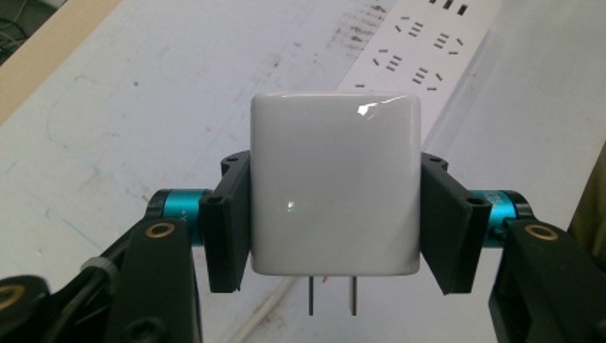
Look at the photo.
(1) Could you tell me whether the white square plug adapter would fit into a gap 6.3cm wide?
Solution: Yes.
(2) How far is the white square plug adapter near <335, 142> to the power strip near <415, 57>? Answer in centimeters. A rough figure will do. Reply in plain English.
Solution: Taking depth into account, the white square plug adapter near <335, 142> and the power strip near <415, 57> are 23cm apart.
(3) which is deeper the white square plug adapter or the power strip
Reply in plain English.
Solution: Comparing the power strip and the white square plug adapter, the more distant object is the power strip.
